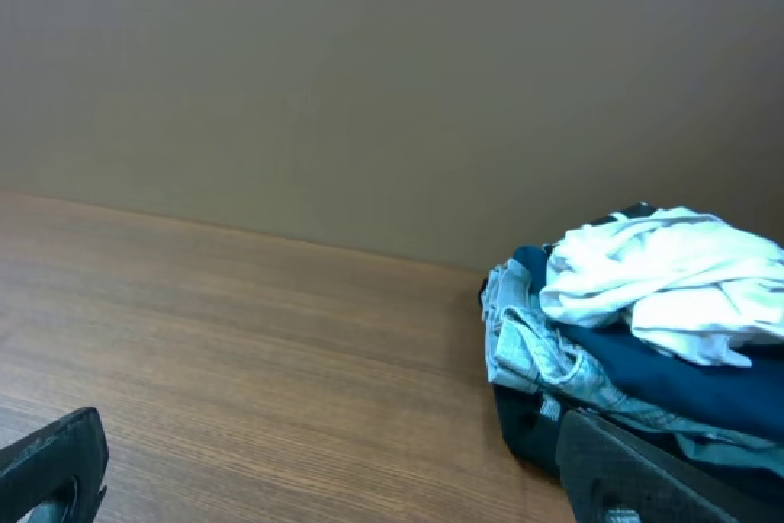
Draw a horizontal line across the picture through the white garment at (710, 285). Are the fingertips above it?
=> no
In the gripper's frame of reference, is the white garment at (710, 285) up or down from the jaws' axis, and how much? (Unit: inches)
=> down: 3.2 inches
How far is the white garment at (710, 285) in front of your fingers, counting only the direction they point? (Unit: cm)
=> 22.4 centimeters
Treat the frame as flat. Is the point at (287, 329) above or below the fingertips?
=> above
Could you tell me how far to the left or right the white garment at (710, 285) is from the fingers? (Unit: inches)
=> right: 10.2 inches
